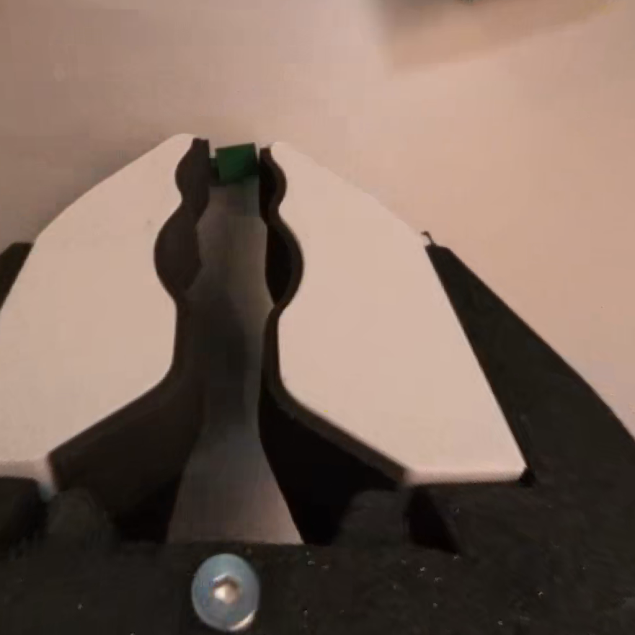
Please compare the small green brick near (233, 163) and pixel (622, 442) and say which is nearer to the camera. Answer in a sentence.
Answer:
That's pixel (622, 442).
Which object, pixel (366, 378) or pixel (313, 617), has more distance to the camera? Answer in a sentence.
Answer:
Pixel (366, 378) is more distant.
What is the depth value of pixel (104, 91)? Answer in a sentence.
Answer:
Pixel (104, 91) sits about 13.2 cm away.
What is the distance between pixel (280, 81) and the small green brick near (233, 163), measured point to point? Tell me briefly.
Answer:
About 2.7 cm.
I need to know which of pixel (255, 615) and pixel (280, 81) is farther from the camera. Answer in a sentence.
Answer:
Pixel (280, 81) is the more distant one.
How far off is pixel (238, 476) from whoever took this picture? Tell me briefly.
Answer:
Maybe 15.3 cm.
